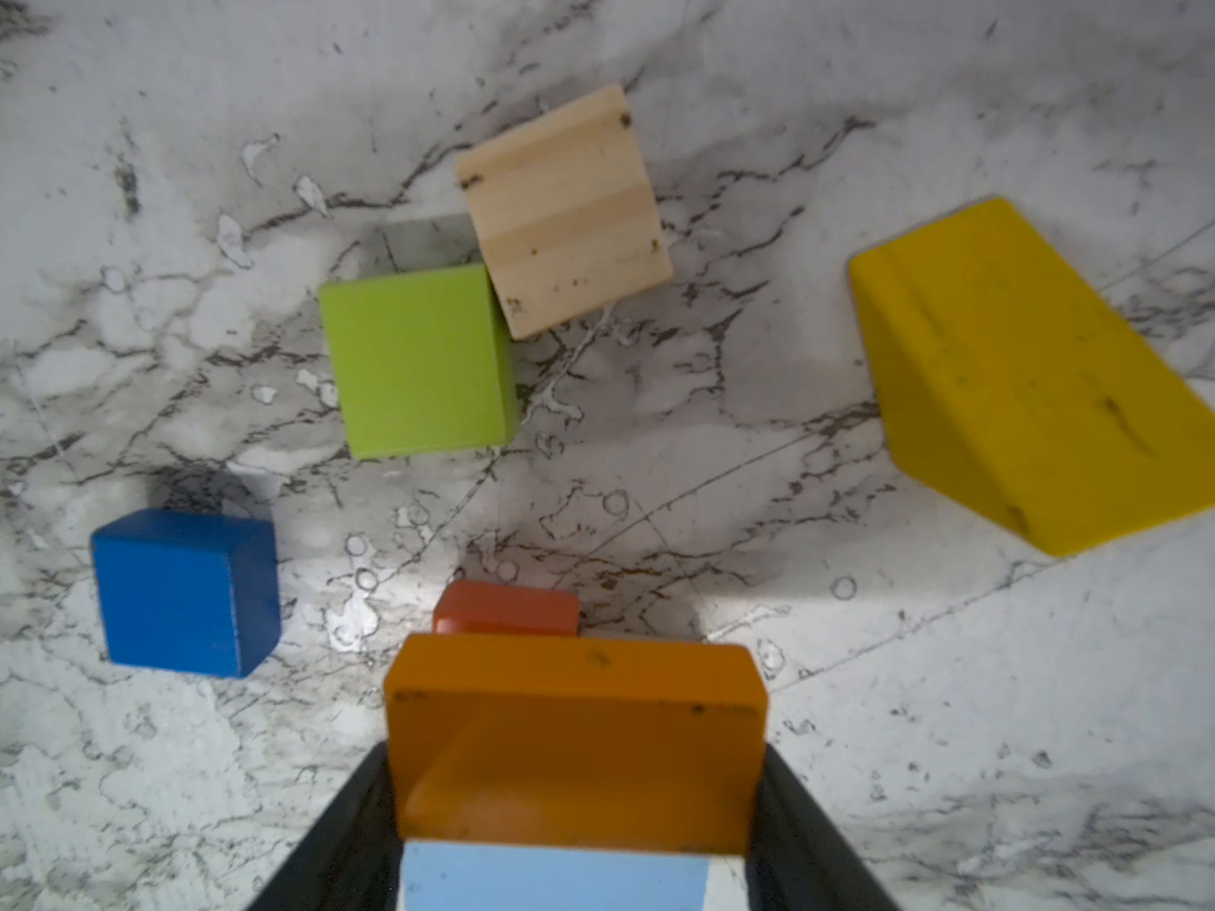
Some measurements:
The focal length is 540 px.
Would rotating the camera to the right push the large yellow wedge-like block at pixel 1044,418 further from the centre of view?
no
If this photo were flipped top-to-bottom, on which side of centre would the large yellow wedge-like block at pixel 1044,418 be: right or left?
right
